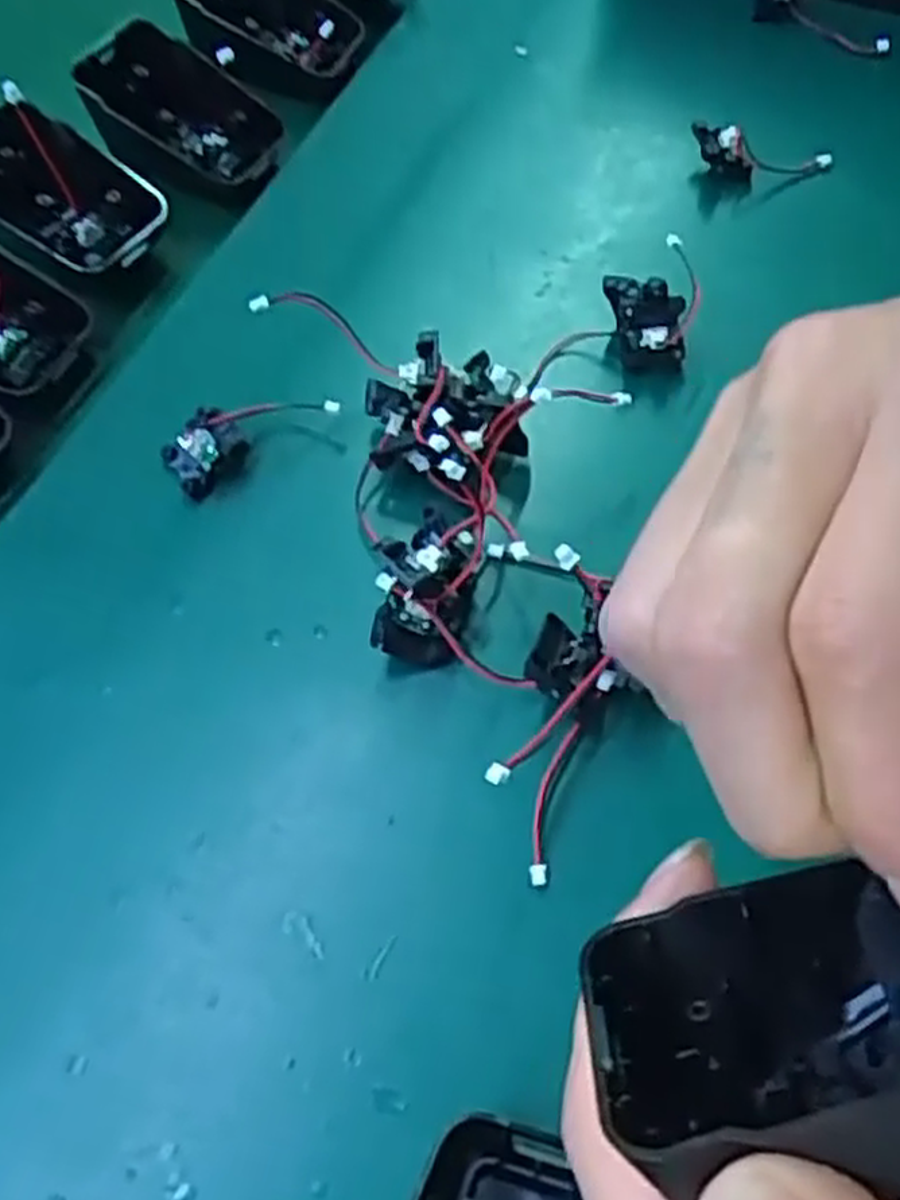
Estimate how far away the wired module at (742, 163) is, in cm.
38.7
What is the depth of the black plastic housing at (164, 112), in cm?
39.4
